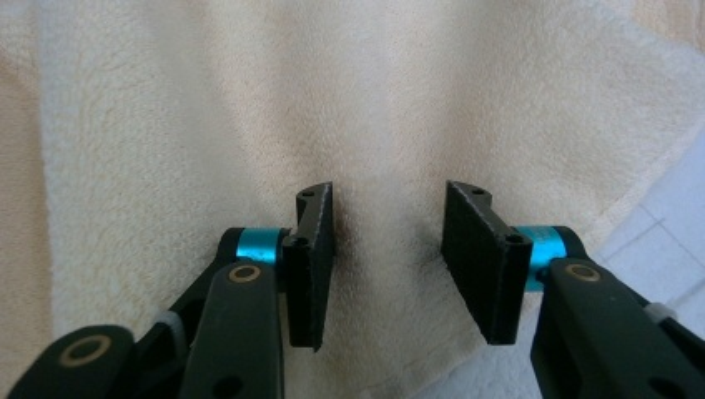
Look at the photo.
**Question:** Can you measure the spot at pixel (624, 112) to the spot at pixel (315, 112)? I need it in cm. No need to be exact. Digits only.
**Answer:** 10

**Question:** So is the spot at pixel (313, 310) further from the camera than 6 centimetres, would you say?
**Answer:** yes

**Question:** What's the length of the vector from the spot at pixel (313, 310) to the spot at pixel (591, 238)? I need it in cm. No need to be exact. Digits only.
**Answer:** 9

**Question:** From the viewpoint of this shot, is the spot at pixel (591, 238) under 20 centimetres away?
**Answer:** yes

**Question:** Say the depth of the spot at pixel (315, 112). I need it in cm. No need to be exact. Digits only.
**Answer:** 12

**Question:** In this picture, how far from the camera is the spot at pixel (624, 112)? I need it in cm. No need to be exact. Digits only.
**Answer:** 12

